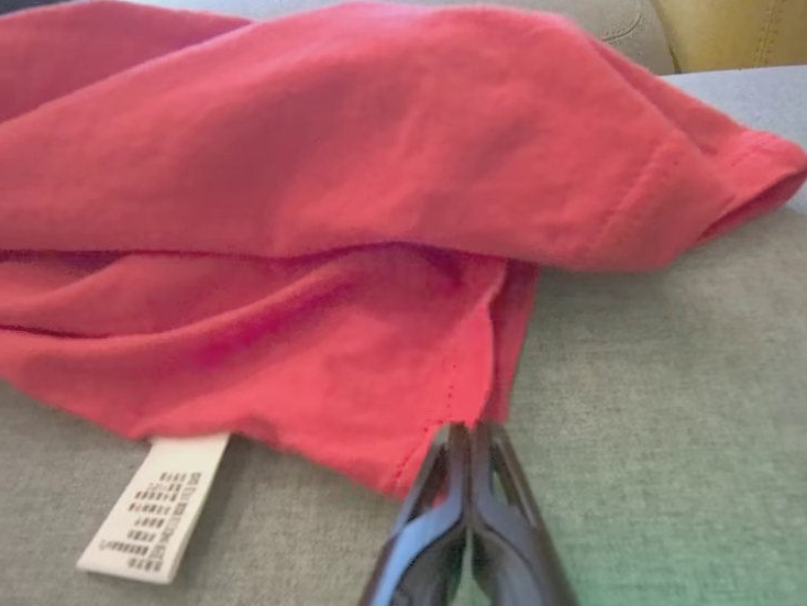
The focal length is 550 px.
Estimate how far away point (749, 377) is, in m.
0.15
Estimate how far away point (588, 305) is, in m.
0.17
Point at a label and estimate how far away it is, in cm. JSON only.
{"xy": [155, 506], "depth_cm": 13.3}
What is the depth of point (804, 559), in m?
0.12
